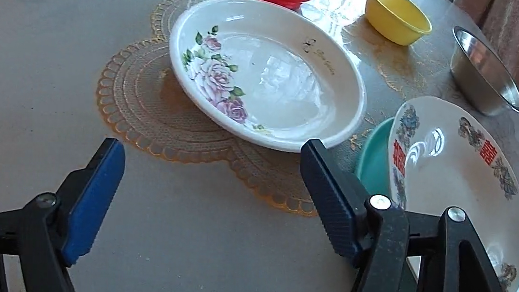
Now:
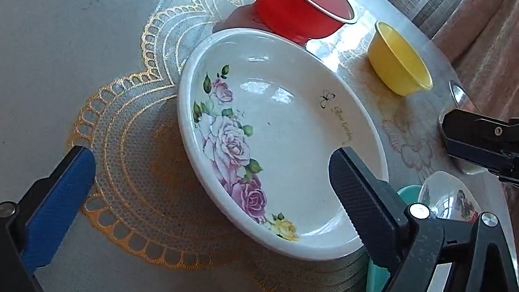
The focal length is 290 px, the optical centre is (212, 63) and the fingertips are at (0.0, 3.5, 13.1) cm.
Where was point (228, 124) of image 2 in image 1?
[216, 64]
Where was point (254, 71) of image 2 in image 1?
[240, 27]
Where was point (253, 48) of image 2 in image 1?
[235, 10]
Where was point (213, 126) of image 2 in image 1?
[203, 65]
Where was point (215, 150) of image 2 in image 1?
[204, 80]
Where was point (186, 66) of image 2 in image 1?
[174, 27]
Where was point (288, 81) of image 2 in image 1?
[272, 33]
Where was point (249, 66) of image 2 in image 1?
[235, 24]
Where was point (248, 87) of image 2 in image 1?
[235, 39]
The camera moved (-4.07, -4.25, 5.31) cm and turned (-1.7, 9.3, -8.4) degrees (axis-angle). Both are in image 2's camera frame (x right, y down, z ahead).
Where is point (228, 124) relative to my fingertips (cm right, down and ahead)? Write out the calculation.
In image 1: (216, 64)
Lens distortion: small
Without the rotation = (216, 64) rotated by (1.7, -9.3, 8.4) degrees = (169, 52)
Disparity in y = 52 - 124 = -72 px
Pixels from centre = 52 - 63 = -11 px
Depth = (focal length * move down - pixels from centre * move ahead) / disparity = (290 * (-4.25) - (-11) * 5.31) / (-72) = (-1232.5 - (-58.41)) / (-72) = -1174.09 / (-72) = 16.3 cm
Right of the camera = (x - centre x) * depth / focal length = (228 - 212) * 16.3 / 290 = 0.9 cm
Down from the camera = (y - centre y) * depth / focal length = (124 - 63) * 16.3 / 290 = 3.4 cm
Offset = (right, down, depth) - fingertips = (0.9, 3.4, 16.3) - (0.0, 3.5, 13.1) = (0.9, -0.1, 3.2) cm
Between the fingers? no
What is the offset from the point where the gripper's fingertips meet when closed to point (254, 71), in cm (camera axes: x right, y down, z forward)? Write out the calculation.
In image 1: (240, 27)
Lens distortion: small
Without the rotation = (240, 27) rotated by (1.7, -9.3, 8.4) degrees = (199, 19)
Disparity in x = 199 - 254 = -55 px
Pixels from centre = 199 - 212 = -13 px
Depth = (focal length * move right - pixels from centre * move ahead) / disparity = (290 * (-4.07) - (-13) * 5.31) / (-55) = (-1180.3 - (-69.03)) / (-55) = -1111.27 / (-55) = 20.2 cm
Right of the camera = (x - centre x) * depth / focal length = (254 - 212) * 20.2 / 290 = 2.9 cm
Down from the camera = (y - centre y) * depth / focal length = (71 - 63) * 20.2 / 290 = 0.6 cm
Offset = (right, down, depth) - fingertips = (2.9, 0.6, 20.2) - (0.0, 3.5, 13.1) = (2.9, -2.9, 7.1) cm
Between the fingers? no
